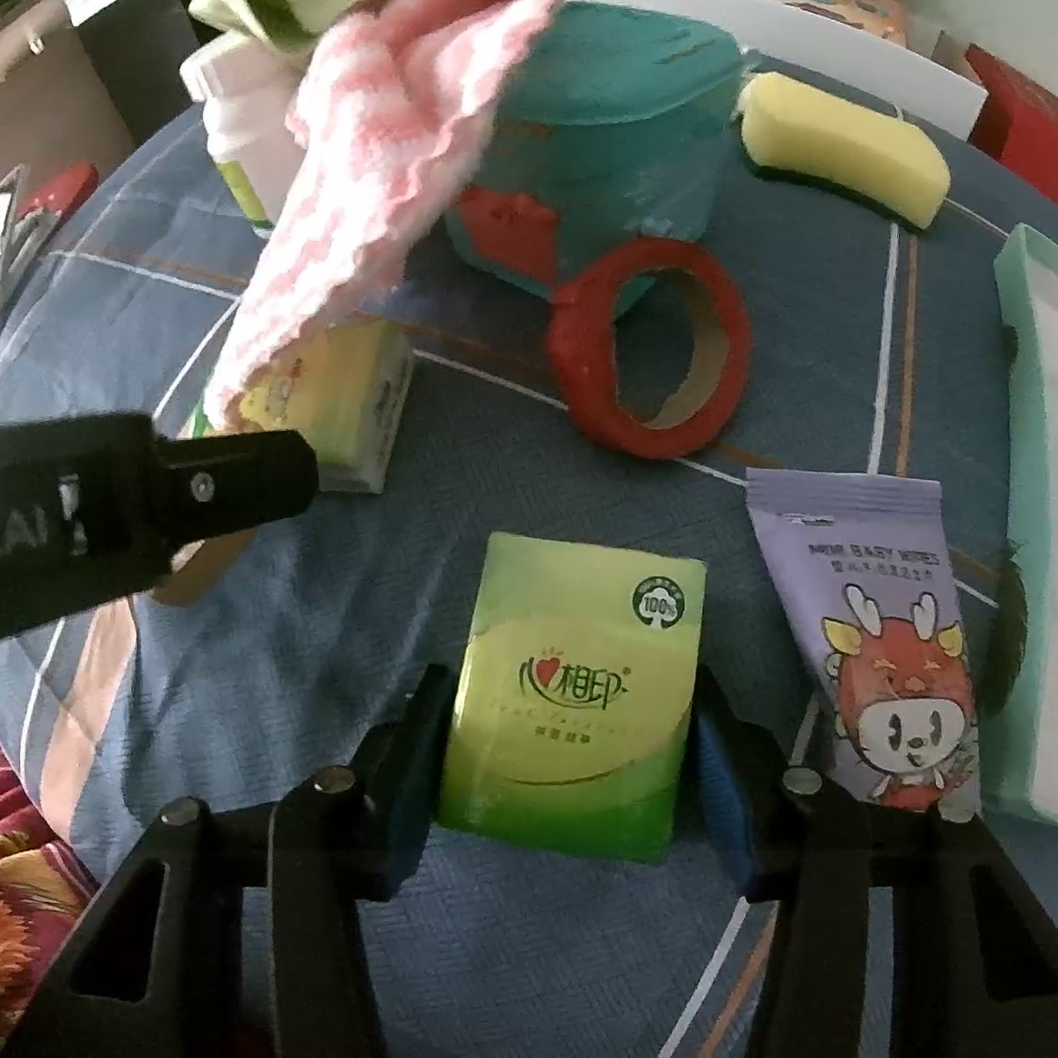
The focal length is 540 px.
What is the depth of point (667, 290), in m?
0.161
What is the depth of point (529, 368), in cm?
15.2
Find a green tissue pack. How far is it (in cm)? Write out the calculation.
Location: (570, 699)
Edge pixels: (458, 680), (690, 716)
Size in pixels = √((690 - 458)² + (716 - 680)²) = 235 px
Real size ≈ 4.5 cm
Depth = focal length · real size / size in pixels = 540 · 4.5 / 235 = 10.3 cm
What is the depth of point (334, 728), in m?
0.119
